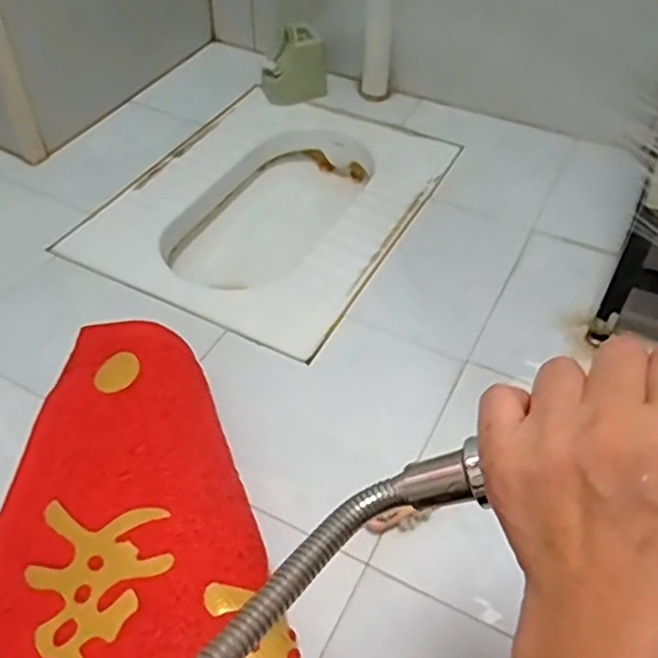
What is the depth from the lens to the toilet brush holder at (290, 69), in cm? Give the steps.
Edge pixels: (294, 23), (294, 103)
Physical span across the line of sight ~ 15.2 cm
Span in pixels = 103 - 23 = 80 px
Focal length ~ 650 px
Distance from the camera = focal length * physical span / span in pixels = 650 * 15.2 / 80 = 123.5 cm
